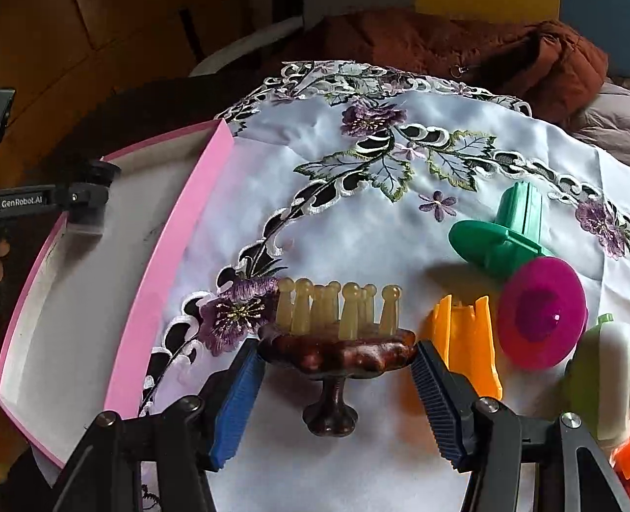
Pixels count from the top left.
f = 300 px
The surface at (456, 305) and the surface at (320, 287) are 0.079 m apart.
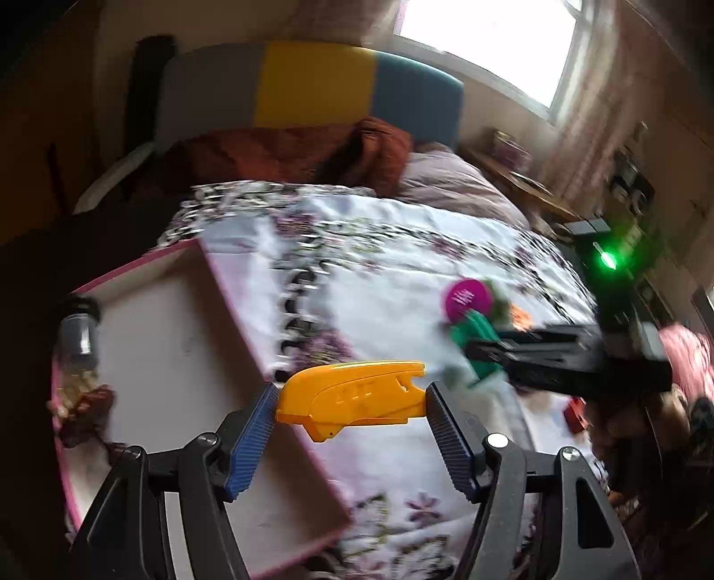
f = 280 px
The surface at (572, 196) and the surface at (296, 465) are 1.872 m apart.
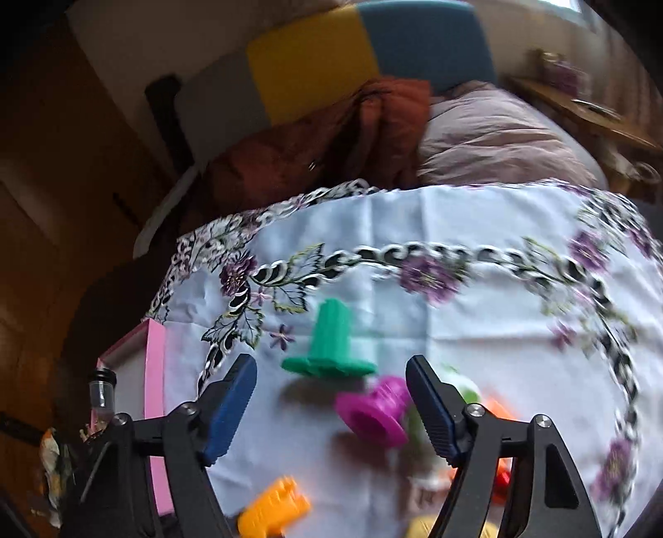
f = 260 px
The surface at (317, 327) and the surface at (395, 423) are 0.096 m apart.
